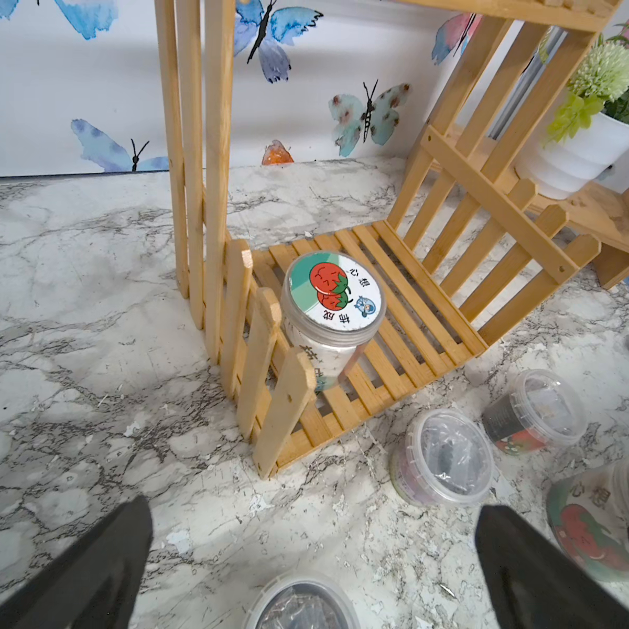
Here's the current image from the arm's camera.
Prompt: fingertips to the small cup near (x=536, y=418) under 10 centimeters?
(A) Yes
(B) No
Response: B

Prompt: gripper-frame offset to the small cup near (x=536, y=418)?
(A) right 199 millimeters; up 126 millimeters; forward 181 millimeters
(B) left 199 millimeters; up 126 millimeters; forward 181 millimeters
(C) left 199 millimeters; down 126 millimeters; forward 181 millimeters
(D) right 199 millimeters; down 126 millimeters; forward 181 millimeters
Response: D

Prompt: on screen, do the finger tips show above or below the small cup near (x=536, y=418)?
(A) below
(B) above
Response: A

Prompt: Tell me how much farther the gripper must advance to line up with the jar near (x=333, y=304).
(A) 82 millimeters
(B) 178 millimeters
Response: B

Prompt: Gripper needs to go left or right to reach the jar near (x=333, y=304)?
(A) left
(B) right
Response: B

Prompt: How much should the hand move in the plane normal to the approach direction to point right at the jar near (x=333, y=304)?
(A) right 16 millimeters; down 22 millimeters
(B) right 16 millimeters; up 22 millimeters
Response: A

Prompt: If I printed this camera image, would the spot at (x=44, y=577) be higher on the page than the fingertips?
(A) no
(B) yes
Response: A

